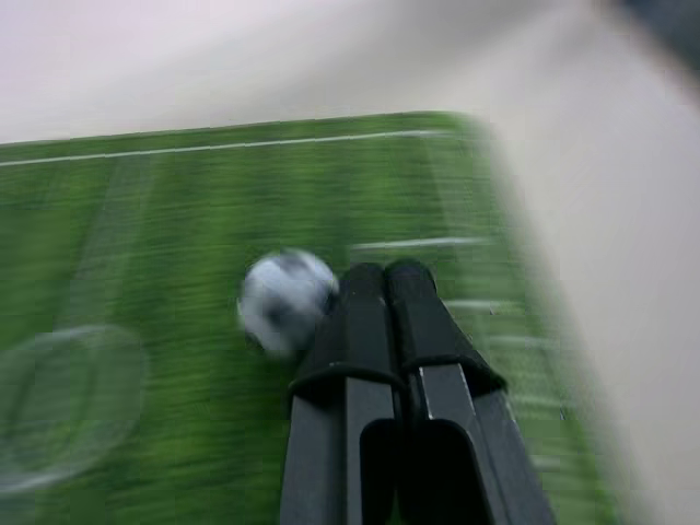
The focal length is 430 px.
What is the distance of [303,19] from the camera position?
0.743ft

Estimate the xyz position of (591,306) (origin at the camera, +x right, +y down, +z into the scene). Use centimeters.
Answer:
(6.2, 1.1, 11.0)

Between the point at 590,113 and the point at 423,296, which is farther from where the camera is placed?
the point at 590,113

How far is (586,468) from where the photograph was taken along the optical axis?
9.7cm

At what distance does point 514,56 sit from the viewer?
0.619 ft

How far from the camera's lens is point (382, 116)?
16.6 cm

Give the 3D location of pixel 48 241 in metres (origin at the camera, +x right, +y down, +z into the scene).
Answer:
(-0.099, -0.008, 0.140)

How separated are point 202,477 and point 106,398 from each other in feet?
0.11

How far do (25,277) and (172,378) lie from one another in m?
0.07

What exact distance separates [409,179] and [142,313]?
0.09 metres

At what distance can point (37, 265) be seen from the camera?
0.13 metres

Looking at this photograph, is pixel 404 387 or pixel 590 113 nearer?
pixel 404 387

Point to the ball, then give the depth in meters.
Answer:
(287,300), 0.096 meters

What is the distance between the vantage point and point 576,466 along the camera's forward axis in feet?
0.32

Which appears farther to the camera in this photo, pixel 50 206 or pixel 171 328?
pixel 50 206

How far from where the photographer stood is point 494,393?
6.5 centimetres

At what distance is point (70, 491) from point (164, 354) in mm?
35

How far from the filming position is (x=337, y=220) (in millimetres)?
135
